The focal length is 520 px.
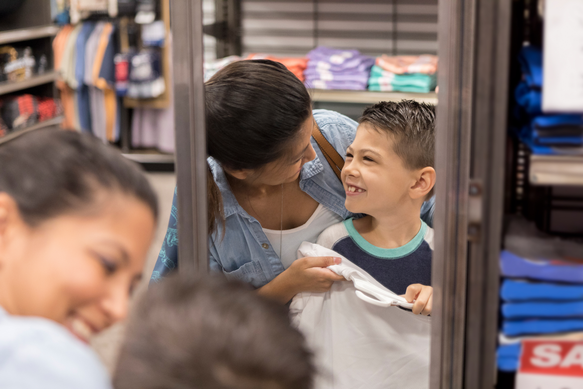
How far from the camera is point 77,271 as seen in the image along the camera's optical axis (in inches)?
26.4

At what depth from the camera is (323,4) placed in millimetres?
3076

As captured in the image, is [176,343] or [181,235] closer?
[176,343]

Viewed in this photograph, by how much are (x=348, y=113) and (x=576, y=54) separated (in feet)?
4.12

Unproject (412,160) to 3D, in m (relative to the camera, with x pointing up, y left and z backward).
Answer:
(0.08, -0.30, -1.29)

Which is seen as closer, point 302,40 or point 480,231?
point 480,231

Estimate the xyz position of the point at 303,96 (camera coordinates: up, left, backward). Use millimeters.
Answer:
(240, -28, -1270)

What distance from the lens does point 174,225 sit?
1.25 metres

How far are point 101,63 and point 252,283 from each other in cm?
380

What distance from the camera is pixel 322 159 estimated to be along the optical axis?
1.34 metres

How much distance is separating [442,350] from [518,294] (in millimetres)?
173

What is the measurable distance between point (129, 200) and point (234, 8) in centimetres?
244

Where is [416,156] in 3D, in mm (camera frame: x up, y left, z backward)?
(96, -313, -1291)

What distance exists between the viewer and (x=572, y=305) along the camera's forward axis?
0.83 m

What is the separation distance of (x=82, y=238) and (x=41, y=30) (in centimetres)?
391

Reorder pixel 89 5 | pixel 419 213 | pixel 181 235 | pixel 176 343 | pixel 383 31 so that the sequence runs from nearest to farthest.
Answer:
pixel 176 343 < pixel 181 235 < pixel 419 213 < pixel 383 31 < pixel 89 5

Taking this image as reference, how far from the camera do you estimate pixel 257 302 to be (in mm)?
604

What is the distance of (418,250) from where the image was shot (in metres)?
1.21

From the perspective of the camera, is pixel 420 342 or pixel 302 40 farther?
pixel 302 40

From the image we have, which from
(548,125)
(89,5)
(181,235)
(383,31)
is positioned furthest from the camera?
(89,5)

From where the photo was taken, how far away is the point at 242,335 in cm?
55

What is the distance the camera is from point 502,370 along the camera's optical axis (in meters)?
0.86

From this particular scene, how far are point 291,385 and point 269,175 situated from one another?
0.80m
